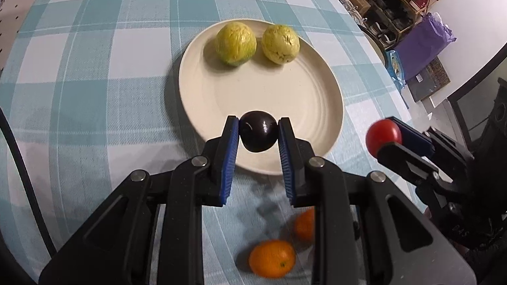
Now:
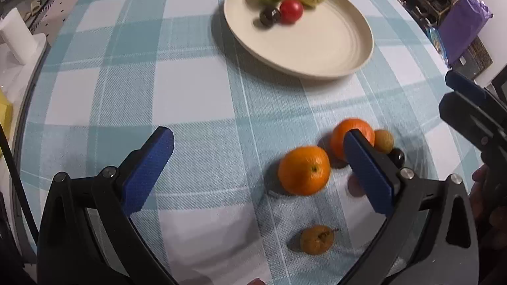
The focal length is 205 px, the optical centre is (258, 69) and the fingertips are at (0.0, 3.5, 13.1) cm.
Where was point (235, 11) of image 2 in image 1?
[191, 79]
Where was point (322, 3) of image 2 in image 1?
[291, 61]
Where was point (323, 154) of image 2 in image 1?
[289, 248]
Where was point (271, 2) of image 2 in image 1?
[234, 64]
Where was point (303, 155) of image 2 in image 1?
[271, 252]
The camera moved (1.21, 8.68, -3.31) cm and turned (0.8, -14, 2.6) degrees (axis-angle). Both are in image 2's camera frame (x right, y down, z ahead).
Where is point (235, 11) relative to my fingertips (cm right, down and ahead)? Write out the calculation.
Match in image 1: (191, 79)
Lens distortion: small
With the camera's turn undone = (191, 79) rotated by (-0.8, 14, -2.6) degrees = (244, 83)
Parallax in y = 83 − 11 = 72 px
Pixels from centre = 83 − 69 = 14 px
Depth = (focal length × move down − pixels from centre × move ahead) / parallax = (205 × 8.68 − 14 × (-3.31)) / 72 = (1779.4 − (-46.34)) / 72 = 1825.74 / 72 = 25.4 cm
Right of the camera ≈ -3.0 cm
Down from the camera ≈ -7.4 cm
From the fingertips = (right, down, depth) − fingertips = (-3.0, -7.4, 25.4) − (0.0, 3.5, 13.1) = (-3.0, -10.9, 12.3) cm
Would closing now pinch that exact spot? no
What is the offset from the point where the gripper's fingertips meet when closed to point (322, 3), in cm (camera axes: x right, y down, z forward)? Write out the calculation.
Match in image 1: (291, 61)
Lens distortion: too large to triangulate
Depth ≈ 30.2 cm
Right of the camera ≈ 10.1 cm
Down from the camera ≈ -10.5 cm
From the fingertips = (right, down, depth) − fingertips = (10.1, -10.5, 30.2) − (0.0, 3.5, 13.1) = (10.1, -14.0, 17.1) cm
Would closing now pinch that exact spot? no
